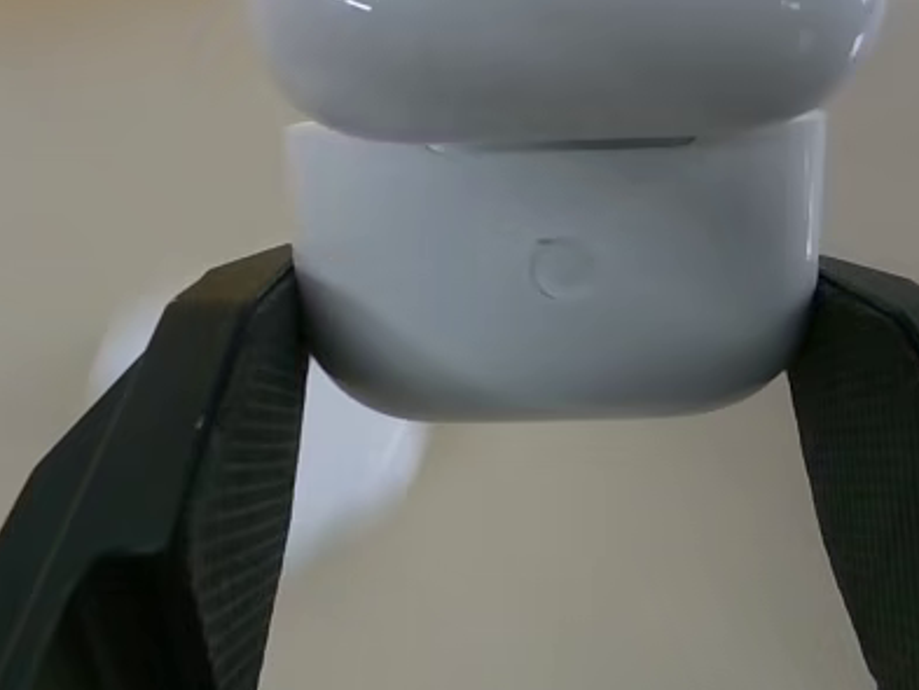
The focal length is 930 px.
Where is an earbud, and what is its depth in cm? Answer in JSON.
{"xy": [562, 73], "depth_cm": 7.3}
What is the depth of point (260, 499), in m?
0.077
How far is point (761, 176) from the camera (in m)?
0.082
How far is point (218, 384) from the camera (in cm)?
6.9
